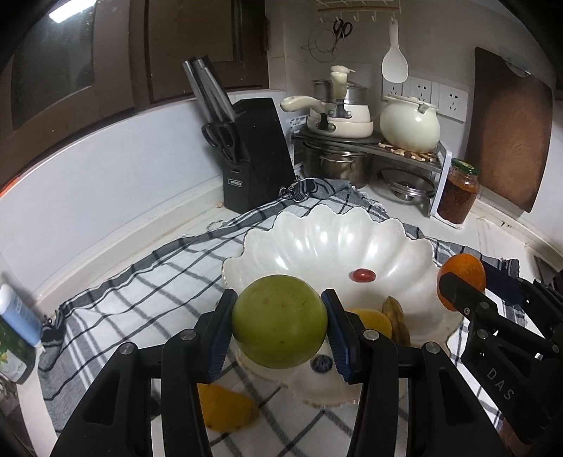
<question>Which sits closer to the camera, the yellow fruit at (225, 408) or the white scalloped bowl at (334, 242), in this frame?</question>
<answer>The yellow fruit</answer>
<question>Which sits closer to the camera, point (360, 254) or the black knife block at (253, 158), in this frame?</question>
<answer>Point (360, 254)</answer>
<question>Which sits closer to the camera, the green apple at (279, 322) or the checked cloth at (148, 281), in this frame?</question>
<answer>The green apple</answer>
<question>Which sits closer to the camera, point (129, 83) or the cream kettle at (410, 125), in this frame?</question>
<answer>Point (129, 83)</answer>
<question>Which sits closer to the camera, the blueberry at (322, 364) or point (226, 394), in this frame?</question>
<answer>Point (226, 394)</answer>
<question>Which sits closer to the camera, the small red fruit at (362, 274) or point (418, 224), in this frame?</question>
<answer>The small red fruit at (362, 274)</answer>
